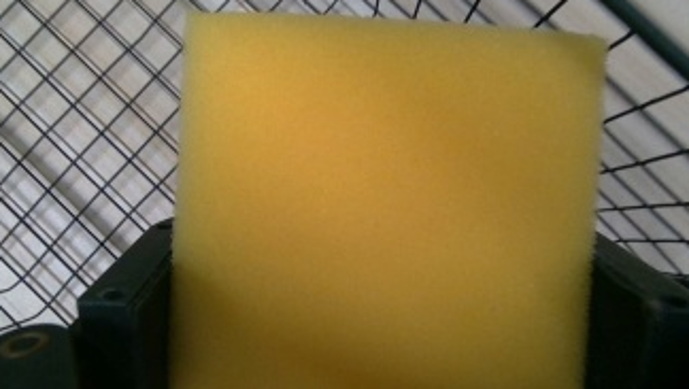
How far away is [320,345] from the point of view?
69mm

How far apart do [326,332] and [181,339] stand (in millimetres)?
23

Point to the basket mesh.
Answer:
[1, 130]

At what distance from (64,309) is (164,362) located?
0.327ft

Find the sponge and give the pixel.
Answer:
(385, 239)

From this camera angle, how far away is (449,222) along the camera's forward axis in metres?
0.069

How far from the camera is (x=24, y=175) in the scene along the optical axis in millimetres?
147

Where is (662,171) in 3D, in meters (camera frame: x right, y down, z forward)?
(0.105, -0.008, 0.157)

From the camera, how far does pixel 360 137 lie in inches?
2.67

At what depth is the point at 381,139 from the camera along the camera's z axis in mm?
68

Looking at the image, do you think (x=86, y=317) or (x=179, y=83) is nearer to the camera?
(x=86, y=317)

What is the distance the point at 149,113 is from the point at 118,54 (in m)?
0.023

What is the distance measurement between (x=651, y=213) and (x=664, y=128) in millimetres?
29

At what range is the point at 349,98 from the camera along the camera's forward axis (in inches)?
2.65

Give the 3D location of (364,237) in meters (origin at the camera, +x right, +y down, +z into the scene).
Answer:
(0.003, 0.006, 0.068)

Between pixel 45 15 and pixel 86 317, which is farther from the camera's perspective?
pixel 45 15

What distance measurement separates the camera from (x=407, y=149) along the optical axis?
68mm

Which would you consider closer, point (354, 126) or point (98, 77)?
point (354, 126)

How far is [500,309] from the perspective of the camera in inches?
2.77
